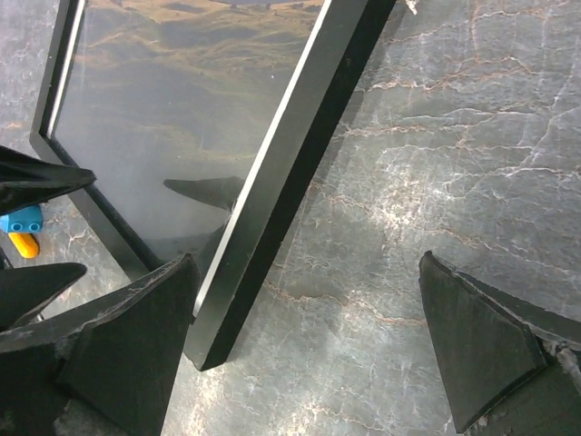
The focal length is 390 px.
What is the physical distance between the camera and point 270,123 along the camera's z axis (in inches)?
8.63

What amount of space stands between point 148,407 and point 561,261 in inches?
5.74

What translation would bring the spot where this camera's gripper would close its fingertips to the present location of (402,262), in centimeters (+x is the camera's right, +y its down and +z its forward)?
(4.5, 0.3, 2.9)

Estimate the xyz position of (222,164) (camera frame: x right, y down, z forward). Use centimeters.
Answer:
(-4.1, -3.3, 24.4)

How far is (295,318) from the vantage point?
0.217m

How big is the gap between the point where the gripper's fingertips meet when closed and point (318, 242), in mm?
60

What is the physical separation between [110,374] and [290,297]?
0.138 m

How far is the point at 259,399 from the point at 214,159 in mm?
148

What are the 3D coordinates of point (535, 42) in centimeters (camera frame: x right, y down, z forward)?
(9.4, -6.8, 14.5)

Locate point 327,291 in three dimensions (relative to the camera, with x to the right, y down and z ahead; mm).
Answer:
(19, 38, 204)

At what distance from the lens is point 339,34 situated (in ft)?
0.601

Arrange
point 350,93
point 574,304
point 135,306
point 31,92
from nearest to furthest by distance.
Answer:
point 135,306 < point 574,304 < point 350,93 < point 31,92

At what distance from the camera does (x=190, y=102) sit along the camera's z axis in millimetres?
266

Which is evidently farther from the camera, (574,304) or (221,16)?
(221,16)

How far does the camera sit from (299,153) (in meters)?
0.198

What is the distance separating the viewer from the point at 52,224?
1.412 ft

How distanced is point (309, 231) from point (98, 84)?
254 mm

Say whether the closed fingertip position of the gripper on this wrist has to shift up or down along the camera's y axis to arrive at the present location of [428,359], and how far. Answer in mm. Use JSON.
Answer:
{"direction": "down", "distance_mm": 45}

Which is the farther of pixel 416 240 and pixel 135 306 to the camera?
pixel 416 240

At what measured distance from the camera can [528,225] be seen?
0.477 ft

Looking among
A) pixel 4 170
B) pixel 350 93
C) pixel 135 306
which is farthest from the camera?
pixel 4 170

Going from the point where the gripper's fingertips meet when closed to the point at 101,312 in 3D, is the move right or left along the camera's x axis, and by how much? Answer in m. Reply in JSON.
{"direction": "left", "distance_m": 0.050}

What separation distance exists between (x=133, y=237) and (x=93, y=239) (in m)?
0.089

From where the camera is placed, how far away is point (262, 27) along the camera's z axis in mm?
225

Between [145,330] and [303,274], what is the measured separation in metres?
0.118

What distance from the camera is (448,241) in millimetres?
165

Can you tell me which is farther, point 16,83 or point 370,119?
point 16,83
